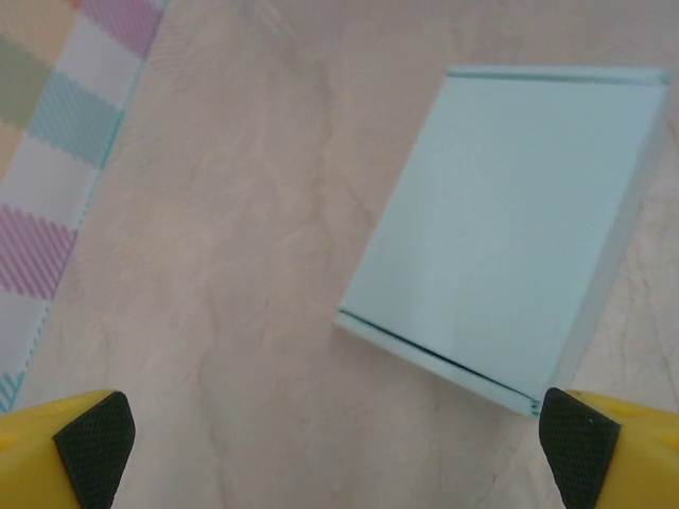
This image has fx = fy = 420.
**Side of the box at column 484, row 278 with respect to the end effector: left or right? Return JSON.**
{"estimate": "right"}

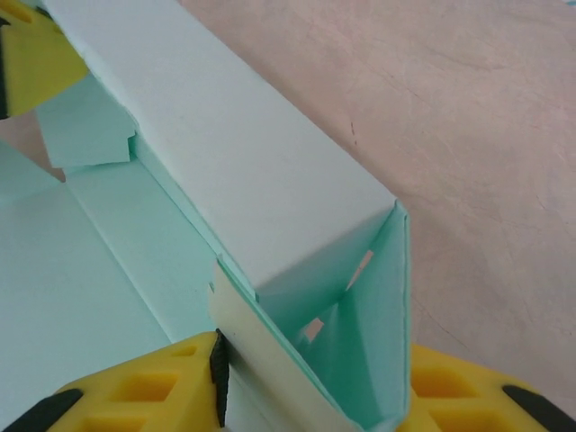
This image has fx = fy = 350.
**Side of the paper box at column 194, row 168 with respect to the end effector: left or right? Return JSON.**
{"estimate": "left"}

